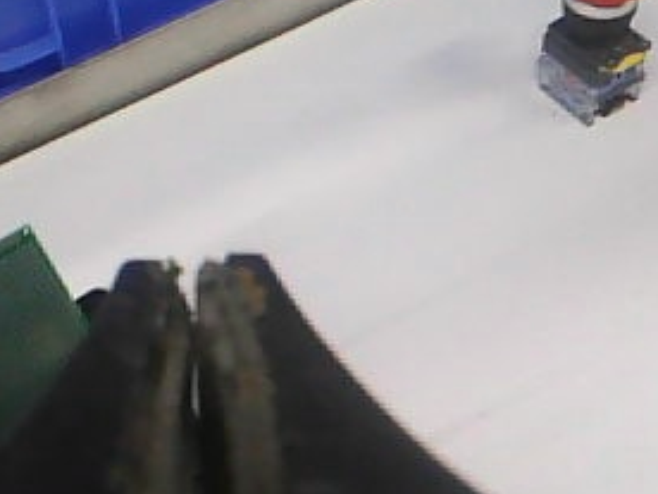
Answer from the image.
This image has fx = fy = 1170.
Measured from the camera, is pixel column 194, row 452 farther than pixel column 96, row 25? Reply YES or NO.
Answer: NO
I'm wondering how far pixel column 36, row 137 is from pixel column 194, row 452. Roughly is fine.
Answer: 461 mm
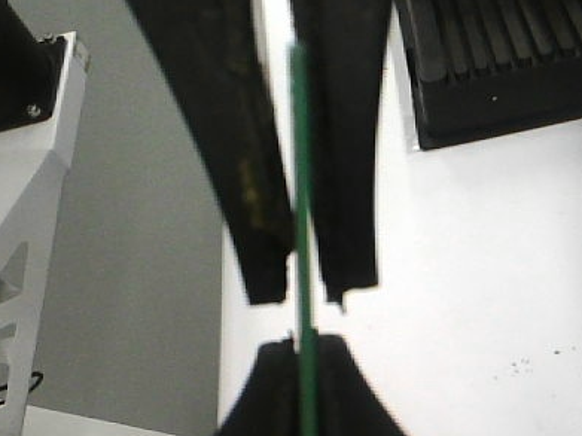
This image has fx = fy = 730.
Measured from the camera, is pixel column 173, row 85 farther than pixel column 549, row 17? Reply YES or NO.
Answer: NO
I'm wondering how far pixel column 54, row 85 is from pixel column 243, row 218. Roughly is fine.
Answer: 413 mm
